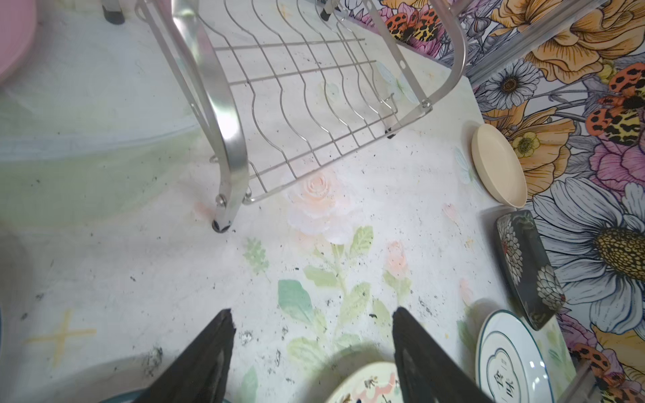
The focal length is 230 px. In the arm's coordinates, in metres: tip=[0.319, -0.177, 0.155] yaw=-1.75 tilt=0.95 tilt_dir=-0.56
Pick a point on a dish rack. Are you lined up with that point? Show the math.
Dish rack: pixel (272, 69)
Spot straight below the gripper: (241, 307)
Offset right in the picture ≈ 0.007 m
Offset up in the picture ≈ 0.274 m
Picture right, in the arm's axes = (cos(yaw), sin(yaw)) = (cos(-1.75), sin(-1.75)) = (-0.178, -0.984)
Picture up, in the arm's axes = (-sin(yaw), cos(yaw)) = (0.984, -0.178)
Move = offset right × picture right + offset up × picture up = 0.007 × (-0.178, -0.984) + 0.274 × (0.984, -0.178) = (0.268, -0.056) m
Goal = tip + move = (0.319, -0.177) + (0.268, -0.056) = (0.587, -0.233) m
Distance to move = √(0.268² + (-0.056)²) = 0.274 m
Lined up (within 0.02 m)? 0.274 ≥ 0.02, so no
